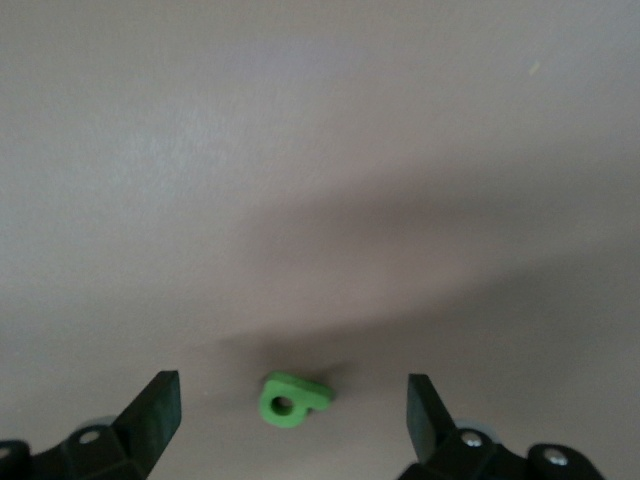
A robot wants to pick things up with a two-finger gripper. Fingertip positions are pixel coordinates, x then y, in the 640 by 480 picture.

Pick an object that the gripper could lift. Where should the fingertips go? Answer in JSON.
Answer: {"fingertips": [[282, 439], [307, 361]]}

